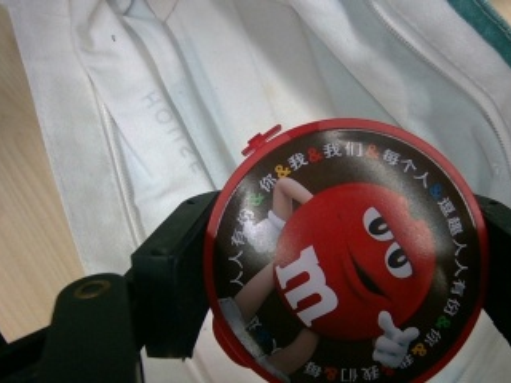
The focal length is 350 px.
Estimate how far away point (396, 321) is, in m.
0.075
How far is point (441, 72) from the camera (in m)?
0.154
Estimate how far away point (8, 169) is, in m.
0.209
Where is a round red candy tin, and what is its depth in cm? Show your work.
Location: (347, 241)
Edges: (206, 249), (486, 249)
Size in pixels = 486 - 206 = 280 px
True size: about 6.1 cm
Depth = focal length * true size / size in pixels = 350 * 6.1 / 280 = 7.6 cm
